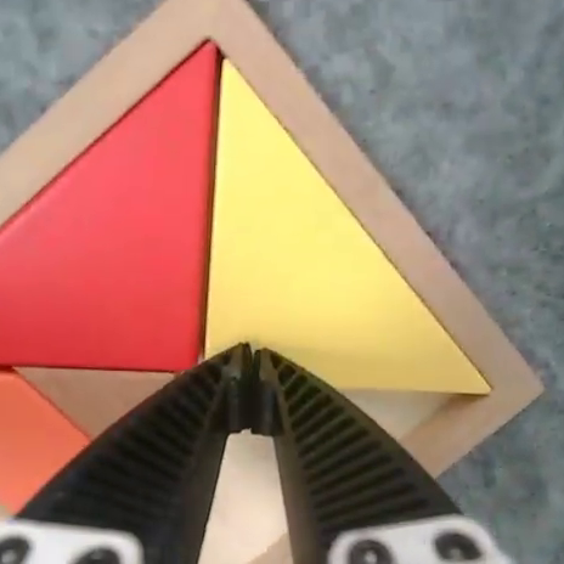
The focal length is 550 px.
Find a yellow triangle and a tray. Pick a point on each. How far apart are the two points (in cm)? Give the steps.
Yellow triangle: at (304, 272), depth ≈ 13.1 cm
Tray: at (377, 212), depth ≈ 12.6 cm
Offset across the image ≈ 2.2 cm
Depth offset = 13.1 - 12.6 = 0.5 cm
Total distance = sqrt(offset across the image^2 + depth offset^2) = sqrt(2.2^2 + 0.5^2) = 2.3 cm
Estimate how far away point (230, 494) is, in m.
0.147
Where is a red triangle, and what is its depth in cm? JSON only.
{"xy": [97, 260], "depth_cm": 12.5}
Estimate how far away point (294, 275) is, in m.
0.131
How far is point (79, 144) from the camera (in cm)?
11.9
